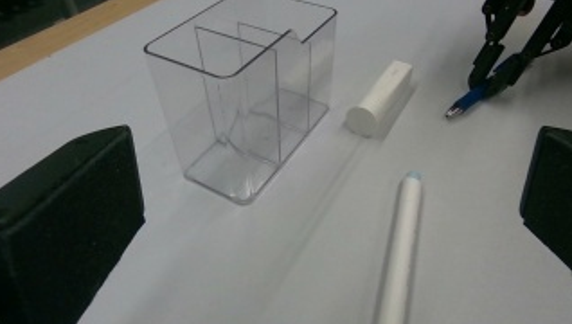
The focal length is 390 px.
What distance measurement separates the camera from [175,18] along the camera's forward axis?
1.520 ft

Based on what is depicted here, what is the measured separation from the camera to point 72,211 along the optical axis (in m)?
0.069

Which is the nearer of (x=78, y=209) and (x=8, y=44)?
(x=78, y=209)

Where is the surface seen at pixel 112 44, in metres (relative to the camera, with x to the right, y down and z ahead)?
(-0.185, -0.126, 0.422)

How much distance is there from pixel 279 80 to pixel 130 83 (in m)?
0.197

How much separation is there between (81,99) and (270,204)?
21.2 cm

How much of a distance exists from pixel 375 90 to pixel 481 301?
0.172 meters

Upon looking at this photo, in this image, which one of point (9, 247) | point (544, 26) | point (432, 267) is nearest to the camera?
point (9, 247)

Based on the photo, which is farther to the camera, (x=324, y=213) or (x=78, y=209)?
(x=324, y=213)

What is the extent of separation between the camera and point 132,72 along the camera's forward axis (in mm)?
383

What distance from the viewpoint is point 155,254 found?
242 mm

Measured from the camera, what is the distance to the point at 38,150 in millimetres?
311

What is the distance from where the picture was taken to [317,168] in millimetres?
288

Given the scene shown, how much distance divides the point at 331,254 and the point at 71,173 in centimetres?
18.9

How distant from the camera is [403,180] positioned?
10.38 inches

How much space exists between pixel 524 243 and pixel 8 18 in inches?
92.05

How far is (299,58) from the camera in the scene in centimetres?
25.0

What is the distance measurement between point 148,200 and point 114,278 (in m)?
0.058

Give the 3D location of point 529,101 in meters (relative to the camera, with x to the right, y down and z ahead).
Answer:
(0.216, -0.053, 0.335)

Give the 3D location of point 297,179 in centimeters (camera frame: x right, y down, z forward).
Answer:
(0.9, 1.2, 28.2)

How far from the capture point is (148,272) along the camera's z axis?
234 mm

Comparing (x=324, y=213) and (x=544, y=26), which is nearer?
(x=324, y=213)

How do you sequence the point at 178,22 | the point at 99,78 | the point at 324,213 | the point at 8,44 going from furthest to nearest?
the point at 8,44
the point at 178,22
the point at 99,78
the point at 324,213
